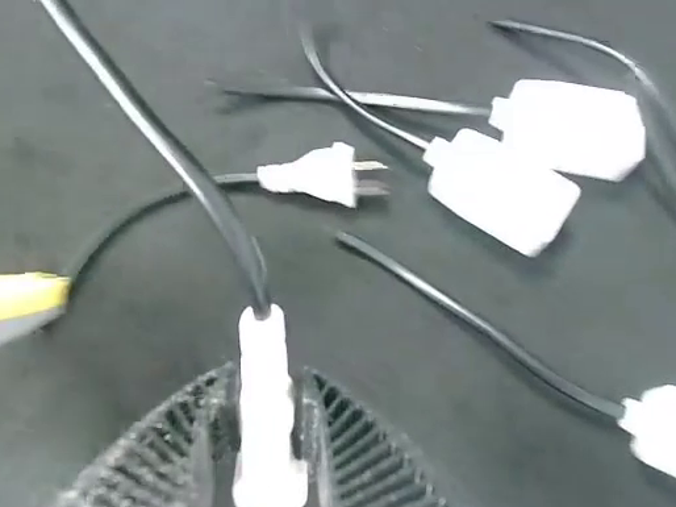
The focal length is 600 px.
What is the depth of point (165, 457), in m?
0.101
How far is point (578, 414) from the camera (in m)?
0.233
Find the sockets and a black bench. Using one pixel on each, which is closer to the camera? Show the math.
Sockets: pixel (500, 196), depth ≈ 24.1 cm
Black bench: pixel (8, 132), depth ≈ 29.4 cm
Comparison: 24.1 < 29.4
Closer: sockets
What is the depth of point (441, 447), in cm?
23.5
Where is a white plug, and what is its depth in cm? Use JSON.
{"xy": [266, 422], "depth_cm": 12.4}
